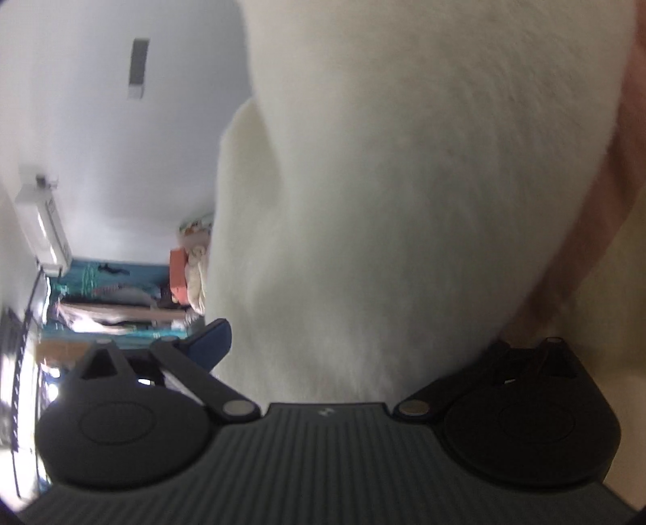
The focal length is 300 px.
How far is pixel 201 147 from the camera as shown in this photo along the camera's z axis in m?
1.625

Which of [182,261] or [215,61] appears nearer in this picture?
[215,61]

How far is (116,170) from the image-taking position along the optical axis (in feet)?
5.000

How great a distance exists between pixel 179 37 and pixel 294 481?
1668 mm

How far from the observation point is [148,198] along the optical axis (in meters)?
1.776

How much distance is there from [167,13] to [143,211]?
4.412 feet

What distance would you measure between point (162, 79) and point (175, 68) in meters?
0.097

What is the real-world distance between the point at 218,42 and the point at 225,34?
53mm

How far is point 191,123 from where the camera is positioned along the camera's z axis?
58.72 inches

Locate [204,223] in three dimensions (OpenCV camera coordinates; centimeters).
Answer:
(-87.0, -16.9, 201.8)

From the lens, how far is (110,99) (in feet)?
3.893

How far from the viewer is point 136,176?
1.619 m

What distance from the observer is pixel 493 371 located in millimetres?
68

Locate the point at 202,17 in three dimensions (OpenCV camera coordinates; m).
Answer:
(-0.599, -1.111, 1.047)

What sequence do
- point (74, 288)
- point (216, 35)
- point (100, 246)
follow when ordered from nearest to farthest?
point (216, 35) < point (74, 288) < point (100, 246)

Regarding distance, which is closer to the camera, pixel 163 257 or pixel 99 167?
pixel 99 167

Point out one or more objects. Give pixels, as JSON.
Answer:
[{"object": "air conditioner", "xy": [40, 227]}]

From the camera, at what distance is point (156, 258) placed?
221.5 centimetres
